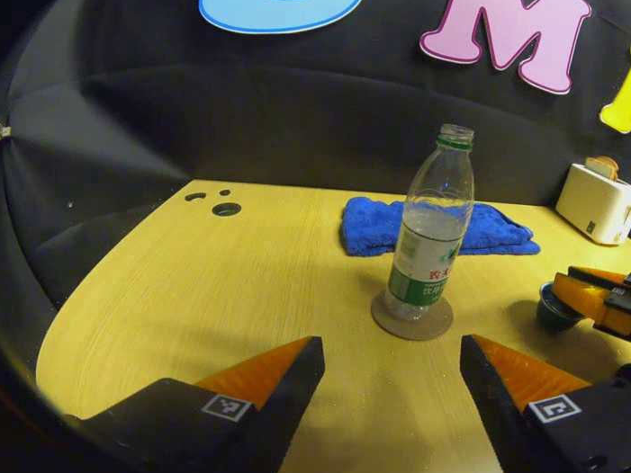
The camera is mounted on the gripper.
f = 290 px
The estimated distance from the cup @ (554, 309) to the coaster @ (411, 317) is 0.182 m.
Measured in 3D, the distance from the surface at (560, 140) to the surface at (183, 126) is 0.828 m.
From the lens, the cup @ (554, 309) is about 0.249 m away.
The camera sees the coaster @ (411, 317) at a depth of 0.313 m.
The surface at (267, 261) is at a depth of 0.419 m.
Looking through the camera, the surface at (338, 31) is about 0.363 m away.
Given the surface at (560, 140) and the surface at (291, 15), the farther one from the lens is the surface at (560, 140).
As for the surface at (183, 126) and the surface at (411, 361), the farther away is the surface at (183, 126).
